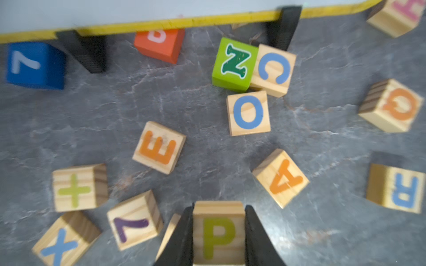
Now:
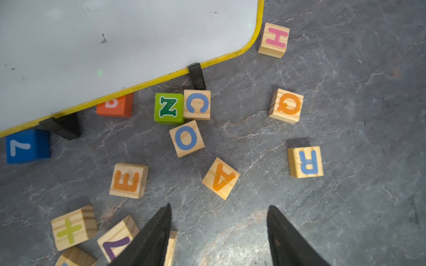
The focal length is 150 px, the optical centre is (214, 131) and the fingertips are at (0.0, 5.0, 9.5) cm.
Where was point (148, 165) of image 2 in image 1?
[186, 135]
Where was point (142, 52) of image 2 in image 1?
out of view
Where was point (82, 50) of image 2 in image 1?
out of view
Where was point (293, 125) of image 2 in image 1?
[387, 135]
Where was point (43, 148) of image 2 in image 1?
[55, 74]
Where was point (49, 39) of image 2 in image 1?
out of view
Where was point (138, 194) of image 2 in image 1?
[170, 169]
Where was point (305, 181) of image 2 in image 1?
[382, 211]
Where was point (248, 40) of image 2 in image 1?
out of view
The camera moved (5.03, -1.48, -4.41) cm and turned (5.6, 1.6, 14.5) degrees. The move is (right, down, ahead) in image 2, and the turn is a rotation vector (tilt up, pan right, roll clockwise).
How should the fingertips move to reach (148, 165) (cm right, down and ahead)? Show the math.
Same point in image 1: (186, 135)
Lens distortion: small
Without the rotation = (186, 135) rotated by (-5.6, -1.6, -14.5) degrees = (185, 157)
Shift in x = 185 - 148 = 37 px
Pixels from centre = 185 - 214 = -29 px
Depth = (focal length * move right - pixels from centre * move ahead) / shift = (150 * 5.03 - (-29) * (-4.41)) / 37 = (754.5 - 127.89) / 37 = 626.61 / 37 = 16.9 cm
Right of the camera = (x - centre x) * depth / focal length = (148 - 214) * 16.9 / 150 = -7.4 cm
Down from the camera = (y - centre y) * depth / focal length = (165 - 131) * 16.9 / 150 = 3.8 cm
Offset = (right, down, depth) - fingertips = (-7.4, 3.8, 16.9) - (0.0, 5.0, 9.5) = (-7.4, -1.2, 7.4) cm
Between the fingers? no
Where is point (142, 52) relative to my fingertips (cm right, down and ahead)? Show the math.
Same point in image 1: out of view, so can't triangulate
Depth by eye: about 13.5 cm
Right of the camera: about -6.5 cm
Down from the camera: about -6.7 cm
Offset = (right, down, depth) - fingertips = (-6.5, -6.7, 13.5) - (0.0, 5.0, 9.5) = (-6.5, -11.7, 4.0) cm
Between the fingers? no
